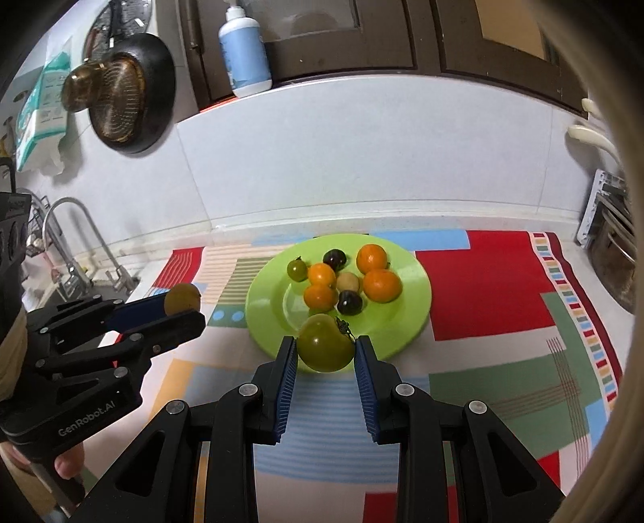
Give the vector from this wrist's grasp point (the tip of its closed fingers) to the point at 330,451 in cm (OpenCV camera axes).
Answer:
(0.3, 10.8, 3.9)

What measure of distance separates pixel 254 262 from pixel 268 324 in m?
0.14

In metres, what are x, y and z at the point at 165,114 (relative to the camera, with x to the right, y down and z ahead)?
(-0.240, -0.242, 0.253)

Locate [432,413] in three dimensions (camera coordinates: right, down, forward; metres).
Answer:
(0.033, 0.043, 0.063)

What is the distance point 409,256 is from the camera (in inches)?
12.00

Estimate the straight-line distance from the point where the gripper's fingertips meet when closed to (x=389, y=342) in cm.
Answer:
11.3

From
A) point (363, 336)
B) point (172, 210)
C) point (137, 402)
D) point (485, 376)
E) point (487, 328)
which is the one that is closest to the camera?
point (137, 402)

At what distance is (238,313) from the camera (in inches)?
11.91

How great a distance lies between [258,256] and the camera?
378mm

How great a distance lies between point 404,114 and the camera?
0.26m

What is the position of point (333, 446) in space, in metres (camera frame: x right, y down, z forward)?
(0.007, 0.141, 0.171)

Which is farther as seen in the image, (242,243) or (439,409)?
(242,243)

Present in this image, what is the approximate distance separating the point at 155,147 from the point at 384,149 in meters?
0.37

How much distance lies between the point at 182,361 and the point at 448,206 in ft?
1.39

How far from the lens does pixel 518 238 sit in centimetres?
30.9

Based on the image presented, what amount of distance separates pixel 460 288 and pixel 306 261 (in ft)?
0.68

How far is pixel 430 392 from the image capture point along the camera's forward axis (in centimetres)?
19.3

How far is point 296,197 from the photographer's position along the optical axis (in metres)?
0.36

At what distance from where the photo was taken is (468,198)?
0.32m

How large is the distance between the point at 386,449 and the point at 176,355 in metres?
0.26

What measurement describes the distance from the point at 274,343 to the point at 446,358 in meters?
0.17

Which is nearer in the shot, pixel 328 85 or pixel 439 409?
pixel 439 409

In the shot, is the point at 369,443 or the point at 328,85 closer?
the point at 369,443

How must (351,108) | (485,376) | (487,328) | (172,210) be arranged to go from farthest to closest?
(172,210) > (351,108) > (487,328) > (485,376)

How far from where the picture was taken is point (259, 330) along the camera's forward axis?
0.26 metres

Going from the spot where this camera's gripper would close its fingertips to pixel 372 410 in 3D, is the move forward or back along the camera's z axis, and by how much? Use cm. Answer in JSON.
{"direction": "back", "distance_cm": 5.5}

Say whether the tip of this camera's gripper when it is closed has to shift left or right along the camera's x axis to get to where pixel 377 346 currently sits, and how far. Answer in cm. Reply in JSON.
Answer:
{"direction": "right", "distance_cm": 4.8}
